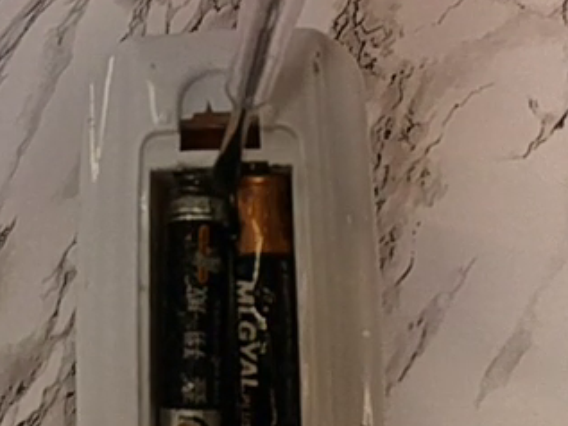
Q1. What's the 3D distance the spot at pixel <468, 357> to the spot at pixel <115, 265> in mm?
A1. About 83 mm apart.

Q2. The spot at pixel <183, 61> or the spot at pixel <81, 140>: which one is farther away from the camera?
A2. The spot at pixel <81, 140> is the farther one.

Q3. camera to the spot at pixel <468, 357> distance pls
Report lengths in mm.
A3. Close to 130 mm.

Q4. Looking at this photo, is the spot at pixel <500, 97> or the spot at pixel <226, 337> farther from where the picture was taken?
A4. The spot at pixel <500, 97> is the farther one.

